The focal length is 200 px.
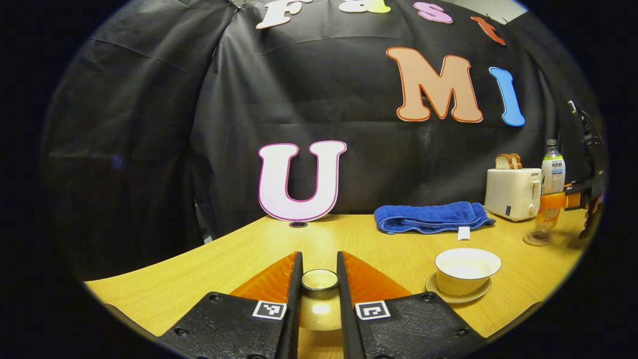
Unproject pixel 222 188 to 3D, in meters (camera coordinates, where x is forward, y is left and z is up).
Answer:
(0.651, 0.360, -0.041)

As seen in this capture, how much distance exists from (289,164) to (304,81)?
1.133 feet

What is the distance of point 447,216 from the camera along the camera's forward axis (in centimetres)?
46.2

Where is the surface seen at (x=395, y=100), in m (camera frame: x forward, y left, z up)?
(0.539, -0.251, 0.288)

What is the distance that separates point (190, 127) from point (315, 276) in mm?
789

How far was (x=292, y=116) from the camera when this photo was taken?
2.097 feet

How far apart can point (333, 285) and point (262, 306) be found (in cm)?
5.3

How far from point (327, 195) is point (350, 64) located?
1.726 feet

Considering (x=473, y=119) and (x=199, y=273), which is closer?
(x=199, y=273)

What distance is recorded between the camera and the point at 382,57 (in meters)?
0.514

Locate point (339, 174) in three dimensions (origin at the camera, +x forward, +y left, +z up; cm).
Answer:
(65.2, -7.1, 1.9)

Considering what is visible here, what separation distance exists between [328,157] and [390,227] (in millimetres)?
322

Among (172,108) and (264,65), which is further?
(264,65)

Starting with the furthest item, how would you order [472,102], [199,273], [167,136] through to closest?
[167,136] > [472,102] > [199,273]

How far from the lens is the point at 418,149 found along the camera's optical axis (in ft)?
1.845

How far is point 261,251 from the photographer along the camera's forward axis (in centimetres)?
37.2

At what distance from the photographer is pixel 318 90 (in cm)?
60.2

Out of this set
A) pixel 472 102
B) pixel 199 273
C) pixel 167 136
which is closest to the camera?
pixel 199 273

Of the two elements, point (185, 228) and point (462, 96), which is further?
point (185, 228)

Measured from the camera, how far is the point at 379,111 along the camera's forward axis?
566mm

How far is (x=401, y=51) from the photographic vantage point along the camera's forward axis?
482 millimetres

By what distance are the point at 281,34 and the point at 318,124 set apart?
1.672ft

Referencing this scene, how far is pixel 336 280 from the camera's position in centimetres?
11.5
